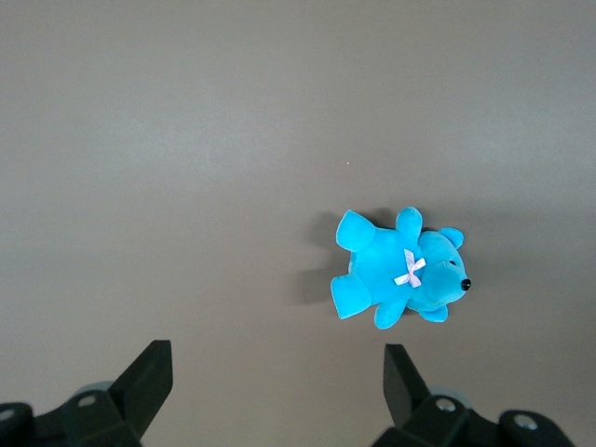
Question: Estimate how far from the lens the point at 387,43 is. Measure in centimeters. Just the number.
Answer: 49.5

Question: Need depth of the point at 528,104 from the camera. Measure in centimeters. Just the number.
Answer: 50.2

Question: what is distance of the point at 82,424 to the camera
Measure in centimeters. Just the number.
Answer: 8.7

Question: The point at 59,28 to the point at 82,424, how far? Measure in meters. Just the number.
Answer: 0.608

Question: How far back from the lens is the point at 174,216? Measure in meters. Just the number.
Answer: 0.550

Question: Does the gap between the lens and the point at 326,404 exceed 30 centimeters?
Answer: Yes.

